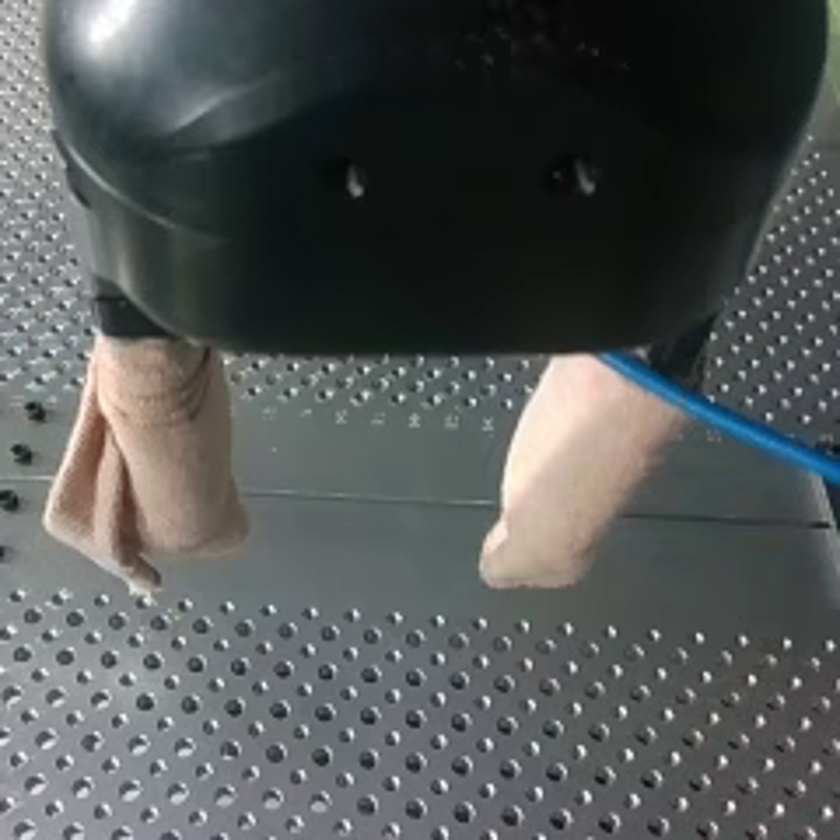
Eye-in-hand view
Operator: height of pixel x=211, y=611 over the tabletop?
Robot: It's 0.0 inches up.
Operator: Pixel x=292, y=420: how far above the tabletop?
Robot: Its height is 0.7 inches.
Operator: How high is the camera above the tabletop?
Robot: It's 17.2 inches up.
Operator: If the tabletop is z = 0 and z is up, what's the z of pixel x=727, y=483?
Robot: It's 0.9 inches up.
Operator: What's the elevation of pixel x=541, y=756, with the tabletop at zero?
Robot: It's 0.0 inches up.
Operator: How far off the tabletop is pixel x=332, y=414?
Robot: Its height is 0.6 inches.
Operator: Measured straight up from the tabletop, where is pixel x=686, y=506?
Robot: It's 0.8 inches up.
